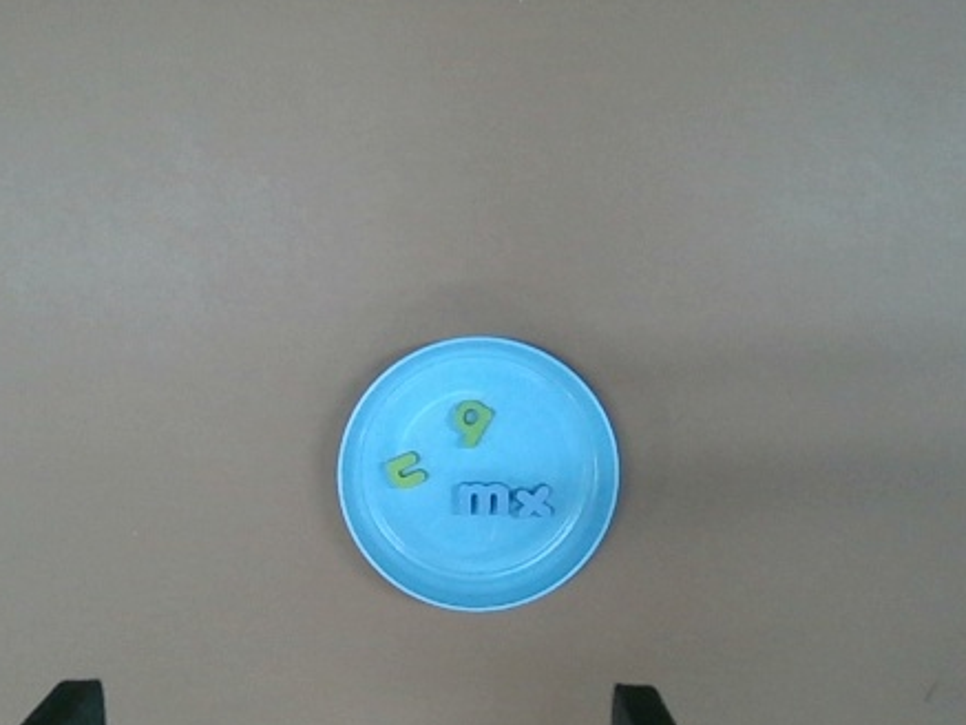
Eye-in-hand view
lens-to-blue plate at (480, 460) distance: 63.0 cm
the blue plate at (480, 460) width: 19.9 cm
